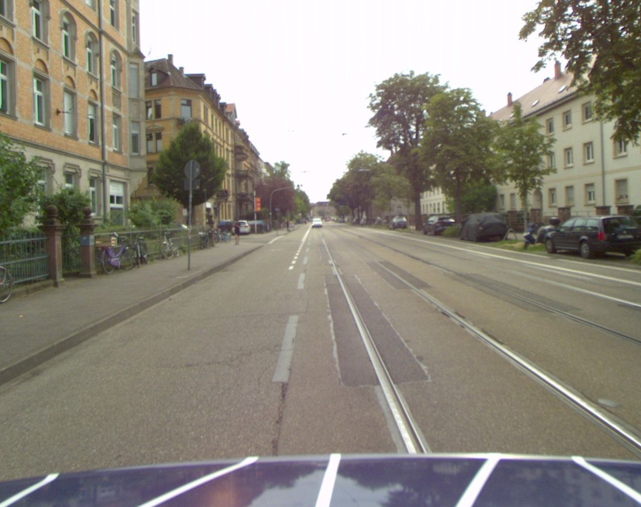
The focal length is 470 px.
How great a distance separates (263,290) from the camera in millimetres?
11534

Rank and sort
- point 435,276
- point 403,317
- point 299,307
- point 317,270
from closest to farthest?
1. point 403,317
2. point 299,307
3. point 435,276
4. point 317,270

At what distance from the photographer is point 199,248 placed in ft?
80.0

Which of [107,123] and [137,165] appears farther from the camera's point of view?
[137,165]

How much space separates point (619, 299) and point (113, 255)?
12573 mm

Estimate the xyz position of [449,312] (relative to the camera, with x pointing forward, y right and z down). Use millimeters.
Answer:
(8495, 2332, 1029)

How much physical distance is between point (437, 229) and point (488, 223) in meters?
9.32

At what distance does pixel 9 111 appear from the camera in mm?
19046

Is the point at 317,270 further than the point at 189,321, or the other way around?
the point at 317,270

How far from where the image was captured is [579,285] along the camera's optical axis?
35.9 ft

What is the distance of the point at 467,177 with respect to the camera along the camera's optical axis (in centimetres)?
3126

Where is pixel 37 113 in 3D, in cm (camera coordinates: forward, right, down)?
(2106, -1258, -626)

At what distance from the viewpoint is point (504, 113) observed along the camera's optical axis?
189 ft

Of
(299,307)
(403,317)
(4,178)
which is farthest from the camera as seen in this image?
(4,178)

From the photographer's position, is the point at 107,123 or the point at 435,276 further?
the point at 107,123

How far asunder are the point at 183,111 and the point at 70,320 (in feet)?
147

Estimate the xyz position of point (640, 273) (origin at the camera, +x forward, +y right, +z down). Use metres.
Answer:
(13.14, 9.10, 0.54)

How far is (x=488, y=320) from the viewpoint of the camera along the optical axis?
7.65m

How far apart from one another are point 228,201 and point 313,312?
54.0 m

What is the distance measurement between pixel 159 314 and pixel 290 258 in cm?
1064

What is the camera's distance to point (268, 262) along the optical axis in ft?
62.2

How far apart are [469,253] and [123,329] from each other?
1639 cm

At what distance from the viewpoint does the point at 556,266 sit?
15346mm
